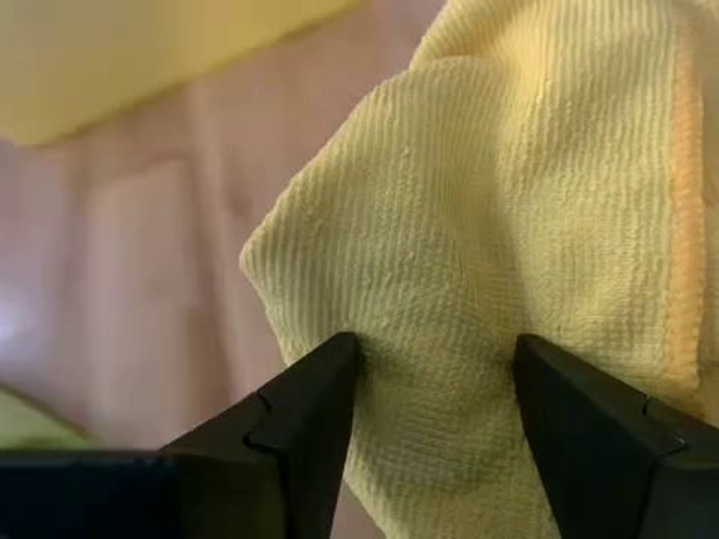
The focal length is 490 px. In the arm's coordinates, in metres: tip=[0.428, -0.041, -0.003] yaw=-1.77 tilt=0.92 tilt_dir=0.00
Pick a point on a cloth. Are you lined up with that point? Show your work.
Cloth: pixel (592, 187)
Going straight down, the gripper lands at: (445, 358)
Gap right in the picture ≈ 0.036 m
Gap up in the picture ≈ 0.032 m
Picture right, in the arm's axes = (cos(yaw), sin(yaw)) = (cos(-1.77), sin(-1.77)) = (-0.198, -0.980)
Picture up, in the arm's axes = (-sin(yaw), cos(yaw)) = (0.980, -0.198)
Move = gap right × picture right + gap up × picture up = 0.036 × (-0.198, -0.980) + 0.032 × (0.980, -0.198) = (0.024, -0.042) m
Target = tip + move = (0.428, -0.041) + (0.024, -0.042) = (0.452, -0.083) m
Distance to move = √(0.024² + (-0.042)²) = 0.048 m
Lined up (within 0.02 m)? 0.048 ≥ 0.02, so no
